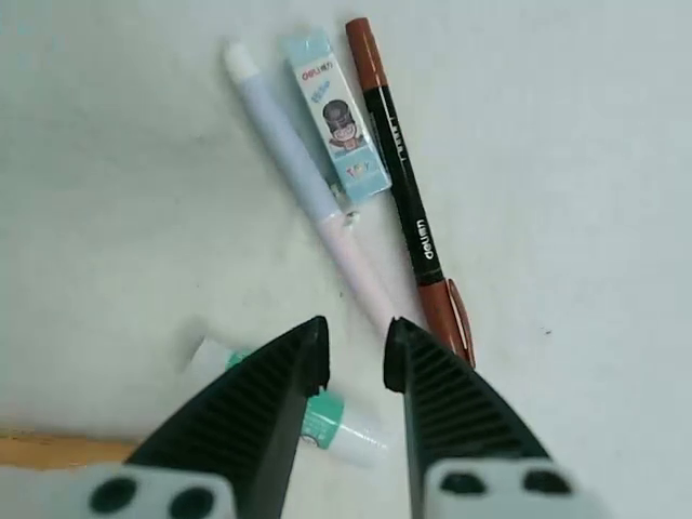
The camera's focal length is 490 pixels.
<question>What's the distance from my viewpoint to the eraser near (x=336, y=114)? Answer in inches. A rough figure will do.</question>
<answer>7 in</answer>
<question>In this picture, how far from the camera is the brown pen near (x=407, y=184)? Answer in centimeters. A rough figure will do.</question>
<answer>18 cm</answer>
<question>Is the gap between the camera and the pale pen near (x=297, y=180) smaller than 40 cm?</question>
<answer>yes</answer>
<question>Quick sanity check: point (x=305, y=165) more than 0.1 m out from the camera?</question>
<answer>yes</answer>
